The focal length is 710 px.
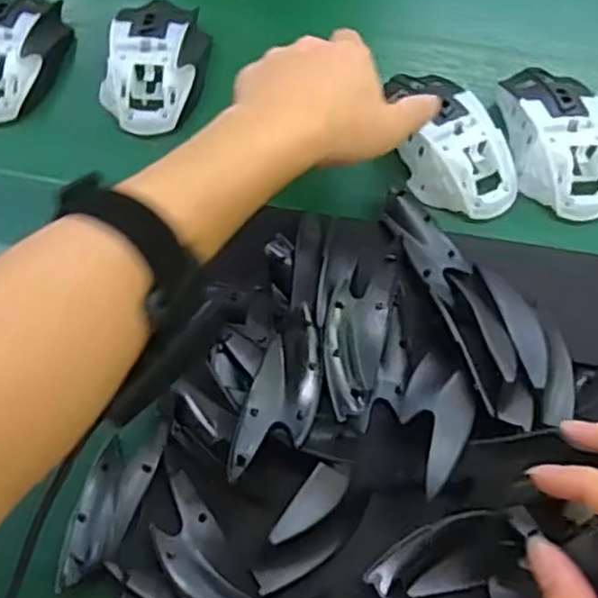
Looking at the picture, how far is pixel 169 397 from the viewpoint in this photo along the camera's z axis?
14.79 inches

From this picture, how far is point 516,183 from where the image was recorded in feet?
1.494

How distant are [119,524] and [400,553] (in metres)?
0.137

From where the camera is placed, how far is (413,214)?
42.6 cm

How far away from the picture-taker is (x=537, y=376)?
0.371 m

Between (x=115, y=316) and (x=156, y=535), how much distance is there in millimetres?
141

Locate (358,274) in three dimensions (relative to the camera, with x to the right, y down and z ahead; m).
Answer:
(0.032, -0.014, 0.395)

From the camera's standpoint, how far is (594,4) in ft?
2.807

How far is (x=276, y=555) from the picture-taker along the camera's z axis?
352 mm

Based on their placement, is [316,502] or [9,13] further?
[9,13]

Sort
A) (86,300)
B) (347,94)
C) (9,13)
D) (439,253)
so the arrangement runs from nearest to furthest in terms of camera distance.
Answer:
(86,300) → (347,94) → (439,253) → (9,13)

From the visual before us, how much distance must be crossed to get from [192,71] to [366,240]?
0.566 ft

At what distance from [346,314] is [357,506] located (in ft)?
0.318

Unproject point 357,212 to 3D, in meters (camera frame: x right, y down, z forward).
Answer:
(0.039, -0.059, 0.482)

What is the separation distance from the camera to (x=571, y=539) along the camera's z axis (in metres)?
0.355

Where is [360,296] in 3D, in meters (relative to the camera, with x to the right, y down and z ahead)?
(0.033, -0.002, 0.389)

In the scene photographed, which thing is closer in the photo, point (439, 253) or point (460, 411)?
point (460, 411)

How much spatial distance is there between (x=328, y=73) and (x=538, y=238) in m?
0.190

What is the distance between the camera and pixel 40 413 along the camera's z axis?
0.246 metres

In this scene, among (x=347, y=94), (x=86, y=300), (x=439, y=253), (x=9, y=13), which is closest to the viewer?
(x=86, y=300)

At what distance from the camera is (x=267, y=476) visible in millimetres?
367

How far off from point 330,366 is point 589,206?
0.204 m

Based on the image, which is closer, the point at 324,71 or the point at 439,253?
the point at 324,71
